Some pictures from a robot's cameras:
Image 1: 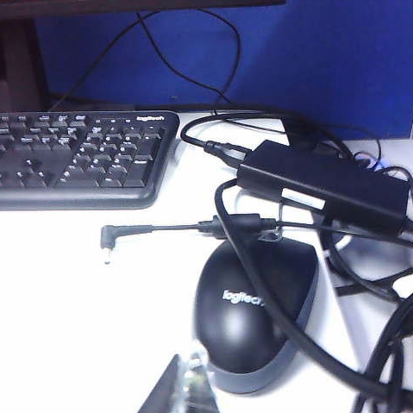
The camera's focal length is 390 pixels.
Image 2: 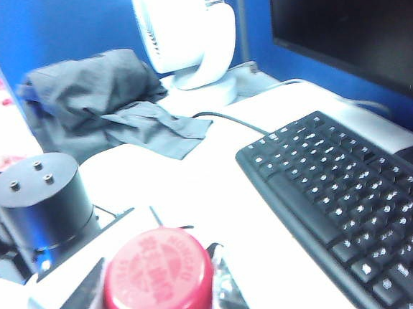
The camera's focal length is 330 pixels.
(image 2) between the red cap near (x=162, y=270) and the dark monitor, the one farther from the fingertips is the dark monitor.
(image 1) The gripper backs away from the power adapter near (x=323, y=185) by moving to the left.
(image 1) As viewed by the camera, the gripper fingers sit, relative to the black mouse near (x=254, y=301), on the left.
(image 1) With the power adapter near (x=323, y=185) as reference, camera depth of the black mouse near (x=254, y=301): closer.
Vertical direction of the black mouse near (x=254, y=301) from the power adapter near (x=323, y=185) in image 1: down
